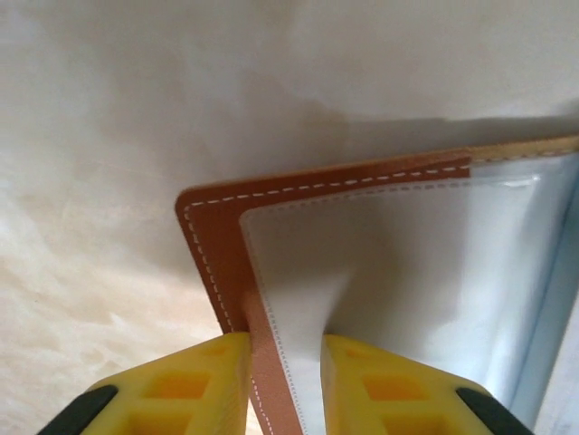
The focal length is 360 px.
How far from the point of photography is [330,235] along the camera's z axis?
3.31 inches

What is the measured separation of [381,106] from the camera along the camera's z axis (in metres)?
0.068

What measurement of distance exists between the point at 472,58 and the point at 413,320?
64mm

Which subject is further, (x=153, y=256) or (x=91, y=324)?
(x=91, y=324)

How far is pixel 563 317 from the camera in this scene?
82mm

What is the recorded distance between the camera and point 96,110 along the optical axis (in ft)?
0.262

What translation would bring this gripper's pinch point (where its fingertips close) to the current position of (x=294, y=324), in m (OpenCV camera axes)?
(0.002, -0.005, 0.007)

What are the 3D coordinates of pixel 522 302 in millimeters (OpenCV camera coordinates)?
(59, 20, 86)

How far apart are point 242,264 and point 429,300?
0.159 ft

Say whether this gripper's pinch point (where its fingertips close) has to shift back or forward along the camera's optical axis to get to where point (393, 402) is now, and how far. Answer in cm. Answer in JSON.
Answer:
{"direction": "back", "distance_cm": 3.5}

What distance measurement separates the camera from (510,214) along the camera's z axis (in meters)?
0.075

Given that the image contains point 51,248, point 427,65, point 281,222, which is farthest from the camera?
point 51,248

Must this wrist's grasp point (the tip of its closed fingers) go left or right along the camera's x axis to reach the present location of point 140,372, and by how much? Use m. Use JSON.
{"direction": "left", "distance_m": 0.029}

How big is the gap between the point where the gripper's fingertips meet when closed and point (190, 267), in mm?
36

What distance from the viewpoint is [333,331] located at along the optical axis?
3.97 inches

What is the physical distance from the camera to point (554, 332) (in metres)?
0.086

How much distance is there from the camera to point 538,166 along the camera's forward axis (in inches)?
2.71

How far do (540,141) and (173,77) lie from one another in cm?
7.2

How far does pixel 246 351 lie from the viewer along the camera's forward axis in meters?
0.085

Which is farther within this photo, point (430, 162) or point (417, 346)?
point (417, 346)

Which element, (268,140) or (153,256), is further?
(153,256)

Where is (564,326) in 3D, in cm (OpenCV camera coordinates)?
(6.6, 2.5, 8.3)

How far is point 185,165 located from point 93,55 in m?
0.029

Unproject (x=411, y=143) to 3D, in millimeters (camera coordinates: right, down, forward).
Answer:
(26, -15, 71)

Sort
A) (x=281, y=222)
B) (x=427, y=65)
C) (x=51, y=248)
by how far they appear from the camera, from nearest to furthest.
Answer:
(x=427, y=65) < (x=281, y=222) < (x=51, y=248)

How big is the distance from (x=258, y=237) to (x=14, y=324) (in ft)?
0.391
